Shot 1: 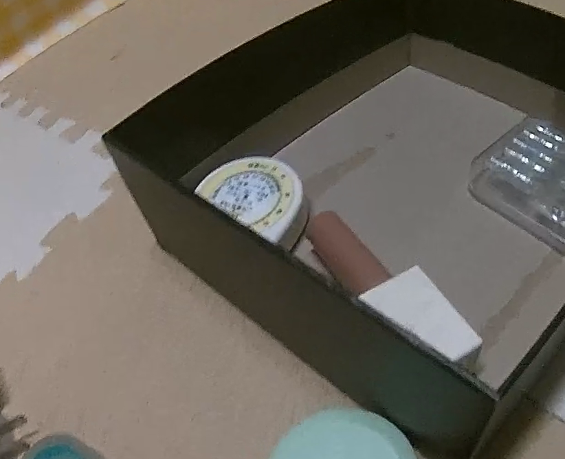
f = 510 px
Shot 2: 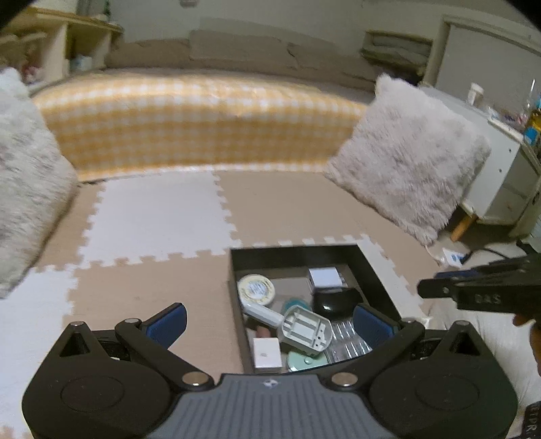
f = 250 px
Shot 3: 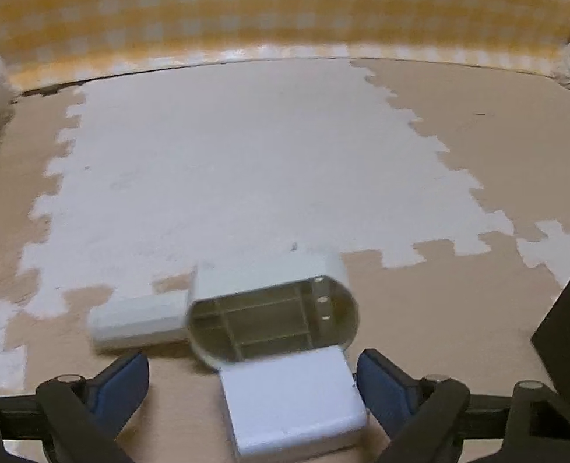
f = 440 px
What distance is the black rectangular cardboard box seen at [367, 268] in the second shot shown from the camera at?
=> Around 357 mm.
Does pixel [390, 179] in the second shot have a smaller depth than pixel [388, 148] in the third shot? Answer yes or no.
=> No.
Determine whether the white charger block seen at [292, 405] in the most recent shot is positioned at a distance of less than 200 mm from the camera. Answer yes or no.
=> Yes.
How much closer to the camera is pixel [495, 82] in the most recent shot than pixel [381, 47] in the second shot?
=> 1005 mm.
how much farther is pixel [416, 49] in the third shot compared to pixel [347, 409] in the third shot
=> Around 334 mm.
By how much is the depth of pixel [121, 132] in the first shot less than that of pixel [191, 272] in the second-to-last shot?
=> 173 mm.
